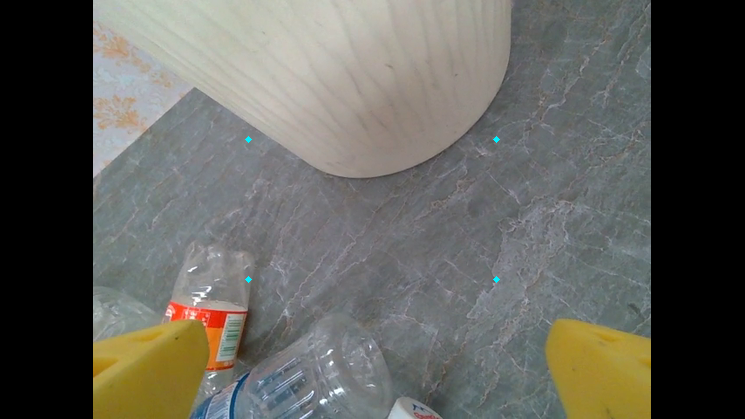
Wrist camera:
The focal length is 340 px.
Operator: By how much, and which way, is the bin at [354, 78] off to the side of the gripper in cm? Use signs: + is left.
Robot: +1.1
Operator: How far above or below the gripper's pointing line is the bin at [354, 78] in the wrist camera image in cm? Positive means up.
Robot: +5.5
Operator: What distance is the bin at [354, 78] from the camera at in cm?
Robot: 17.1
